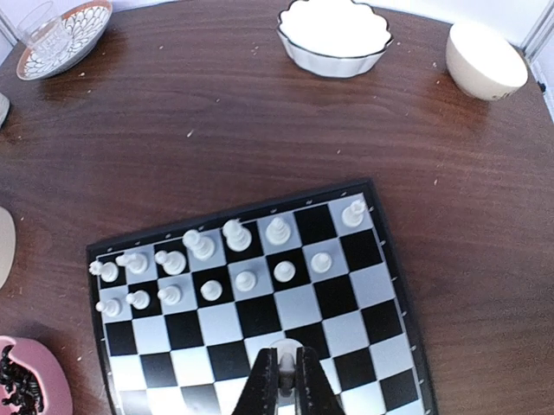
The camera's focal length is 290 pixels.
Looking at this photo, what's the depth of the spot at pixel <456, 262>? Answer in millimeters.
246 millimeters.

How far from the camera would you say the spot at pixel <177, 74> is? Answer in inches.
13.3 inches.

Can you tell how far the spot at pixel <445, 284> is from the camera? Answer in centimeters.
23.9 centimeters.

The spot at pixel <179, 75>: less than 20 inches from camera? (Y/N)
Y.

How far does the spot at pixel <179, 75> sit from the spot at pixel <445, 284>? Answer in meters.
0.384 meters.

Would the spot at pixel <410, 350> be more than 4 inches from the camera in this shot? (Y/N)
Y.

